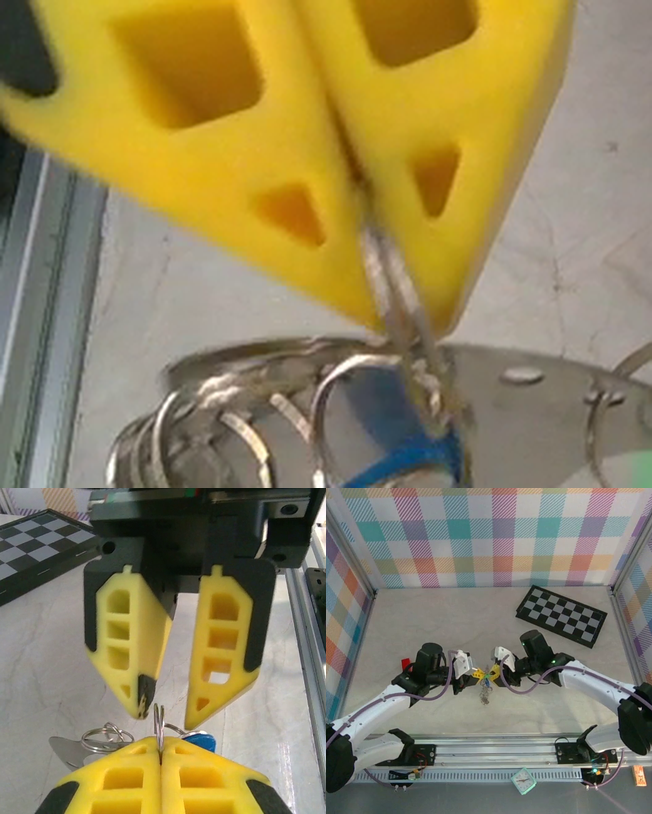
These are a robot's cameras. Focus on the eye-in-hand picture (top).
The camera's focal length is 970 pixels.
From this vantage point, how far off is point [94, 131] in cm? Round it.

8 centimetres

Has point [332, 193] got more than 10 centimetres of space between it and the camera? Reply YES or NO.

NO

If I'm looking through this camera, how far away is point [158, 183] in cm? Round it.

8 centimetres

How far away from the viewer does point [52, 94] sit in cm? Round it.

8 centimetres

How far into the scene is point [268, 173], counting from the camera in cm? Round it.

8 centimetres

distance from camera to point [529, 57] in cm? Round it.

8 centimetres

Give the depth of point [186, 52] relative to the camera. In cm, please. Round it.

9 centimetres

